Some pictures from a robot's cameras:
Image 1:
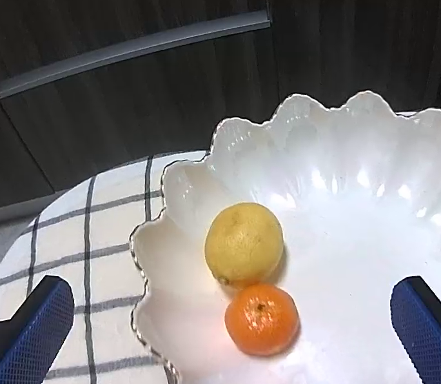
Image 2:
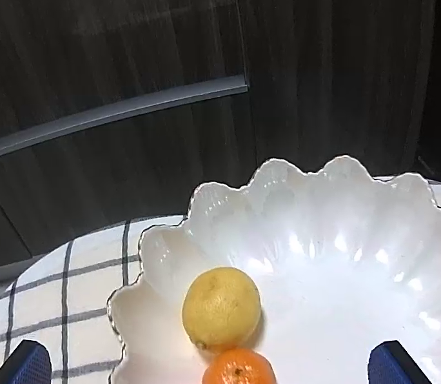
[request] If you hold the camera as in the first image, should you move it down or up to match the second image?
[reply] up
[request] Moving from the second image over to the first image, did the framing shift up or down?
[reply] down
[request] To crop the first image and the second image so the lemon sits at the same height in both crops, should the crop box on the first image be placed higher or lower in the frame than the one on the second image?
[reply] higher
